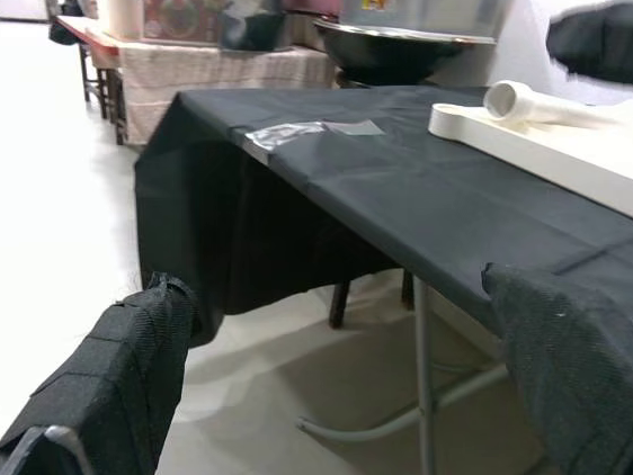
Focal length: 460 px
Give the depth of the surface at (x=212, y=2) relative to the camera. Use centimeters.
103.9 cm
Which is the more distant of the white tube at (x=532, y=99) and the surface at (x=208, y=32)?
the surface at (x=208, y=32)
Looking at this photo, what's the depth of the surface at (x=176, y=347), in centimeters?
8.9 cm
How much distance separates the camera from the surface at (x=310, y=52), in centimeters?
121.3 cm
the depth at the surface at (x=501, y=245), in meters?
0.350 m
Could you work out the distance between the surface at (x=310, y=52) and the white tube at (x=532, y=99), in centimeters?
79.7 cm
